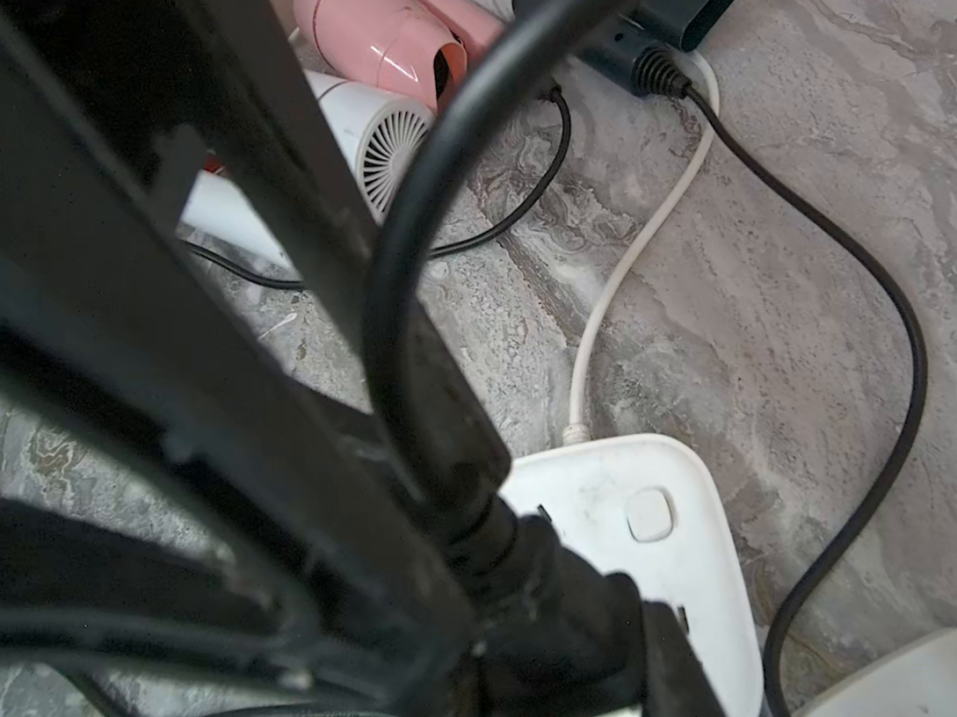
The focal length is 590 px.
Prompt: gripper pushed 7 inches where it points... still short of the white square power strip @ x=627, y=494? Reply YES or NO.
Response: NO.

Prompt: Please say if the white square power strip @ x=627, y=494 is on the left or right of the tool.
Response: Right.

